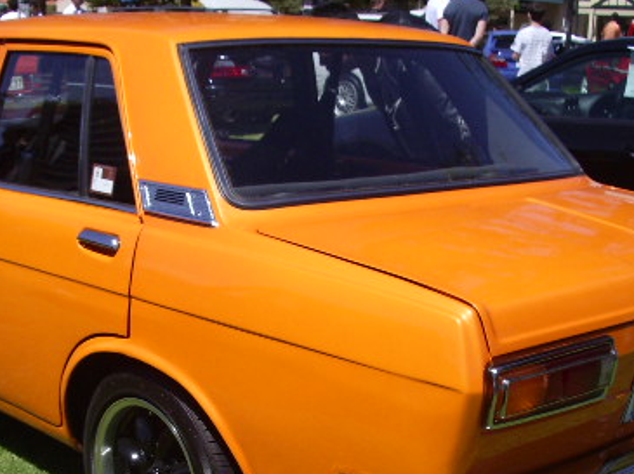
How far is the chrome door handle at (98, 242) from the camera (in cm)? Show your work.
Opposite edges: (77, 236), (119, 248)
Real size ≈ 10.8 cm
Size in the image = sqrt((119 - 77)^2 + (248 - 236)^2) = 44 px
Focal length ≈ 1120 px
Distance from the camera = focal length * real size / size in the image = 1120 * 10.8 / 44 = 274.9 cm
